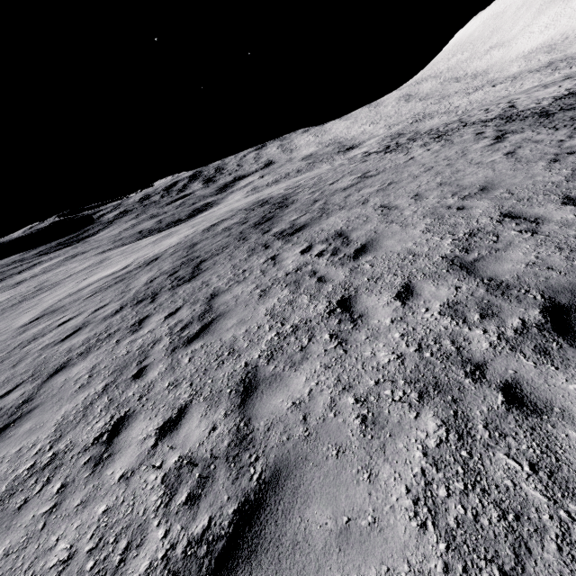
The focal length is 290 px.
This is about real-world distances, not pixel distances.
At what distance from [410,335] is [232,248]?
29.2 ft

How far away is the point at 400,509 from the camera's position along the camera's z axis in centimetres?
230

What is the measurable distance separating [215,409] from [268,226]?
1012 cm

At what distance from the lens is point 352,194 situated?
42.4 feet

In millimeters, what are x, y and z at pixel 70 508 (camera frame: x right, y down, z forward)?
(-2541, 2583, 3367)

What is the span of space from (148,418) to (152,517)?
1.58 m

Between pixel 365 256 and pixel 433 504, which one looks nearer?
pixel 433 504

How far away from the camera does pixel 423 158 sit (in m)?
14.8

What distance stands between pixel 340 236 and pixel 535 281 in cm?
502

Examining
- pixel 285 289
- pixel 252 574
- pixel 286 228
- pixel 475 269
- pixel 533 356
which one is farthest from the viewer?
pixel 286 228

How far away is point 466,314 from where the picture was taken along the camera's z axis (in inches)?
155

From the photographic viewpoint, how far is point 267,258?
896cm

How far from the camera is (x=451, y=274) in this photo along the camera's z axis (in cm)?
489

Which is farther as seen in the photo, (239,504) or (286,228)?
(286,228)

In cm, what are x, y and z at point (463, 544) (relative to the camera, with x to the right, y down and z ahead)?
(123, 180, 201)

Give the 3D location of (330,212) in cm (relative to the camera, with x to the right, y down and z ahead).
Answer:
(168, -296, 1135)

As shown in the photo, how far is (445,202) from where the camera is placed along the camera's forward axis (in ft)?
26.0

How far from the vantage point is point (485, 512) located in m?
2.12

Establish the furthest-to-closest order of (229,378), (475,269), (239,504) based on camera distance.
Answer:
(475,269)
(229,378)
(239,504)

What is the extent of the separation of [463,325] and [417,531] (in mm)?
2493

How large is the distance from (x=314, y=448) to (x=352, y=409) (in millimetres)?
601

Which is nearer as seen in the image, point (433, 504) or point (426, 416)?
point (433, 504)

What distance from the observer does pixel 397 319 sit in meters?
4.33
